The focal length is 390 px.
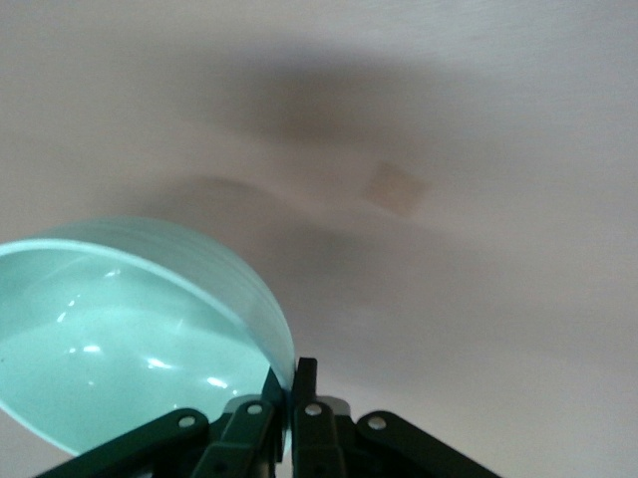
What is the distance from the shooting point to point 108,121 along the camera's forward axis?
21.0 centimetres

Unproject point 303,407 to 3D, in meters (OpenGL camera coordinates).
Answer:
(-0.006, -0.051, -0.118)

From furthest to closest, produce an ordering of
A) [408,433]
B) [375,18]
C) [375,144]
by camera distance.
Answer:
[375,144]
[375,18]
[408,433]

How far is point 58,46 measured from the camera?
0.639ft

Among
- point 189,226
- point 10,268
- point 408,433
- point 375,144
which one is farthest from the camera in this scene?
point 189,226

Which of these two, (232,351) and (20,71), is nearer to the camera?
(232,351)

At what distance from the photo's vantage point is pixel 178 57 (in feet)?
0.622

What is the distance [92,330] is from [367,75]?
0.554 feet

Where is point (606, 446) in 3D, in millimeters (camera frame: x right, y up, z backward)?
(203, -147, -273)

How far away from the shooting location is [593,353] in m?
0.238

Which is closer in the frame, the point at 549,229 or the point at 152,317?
the point at 152,317

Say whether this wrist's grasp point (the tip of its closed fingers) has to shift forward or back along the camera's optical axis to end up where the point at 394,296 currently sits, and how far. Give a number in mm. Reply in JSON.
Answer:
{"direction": "forward", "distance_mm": 74}

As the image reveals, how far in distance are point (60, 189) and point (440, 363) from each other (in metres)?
0.266

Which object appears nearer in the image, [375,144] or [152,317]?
[152,317]

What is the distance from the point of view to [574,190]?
19.4 cm

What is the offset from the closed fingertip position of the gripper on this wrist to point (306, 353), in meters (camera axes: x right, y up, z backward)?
(0.000, -0.019, -0.106)

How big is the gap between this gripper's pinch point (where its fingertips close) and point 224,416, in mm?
46

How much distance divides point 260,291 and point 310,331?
13.5 centimetres

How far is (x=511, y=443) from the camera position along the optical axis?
28.5cm

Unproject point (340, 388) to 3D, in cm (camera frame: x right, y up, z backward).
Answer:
(1.4, -10.9, -28.1)

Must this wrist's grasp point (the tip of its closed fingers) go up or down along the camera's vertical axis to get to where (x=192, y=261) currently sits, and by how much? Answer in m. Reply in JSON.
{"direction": "up", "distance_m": 0.053}

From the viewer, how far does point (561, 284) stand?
0.219 meters

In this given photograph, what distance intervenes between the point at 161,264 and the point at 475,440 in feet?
0.923

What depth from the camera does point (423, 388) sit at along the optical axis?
0.271m

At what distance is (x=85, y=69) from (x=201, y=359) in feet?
0.528

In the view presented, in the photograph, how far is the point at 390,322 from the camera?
0.812 ft

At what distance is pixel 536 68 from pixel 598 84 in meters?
0.029
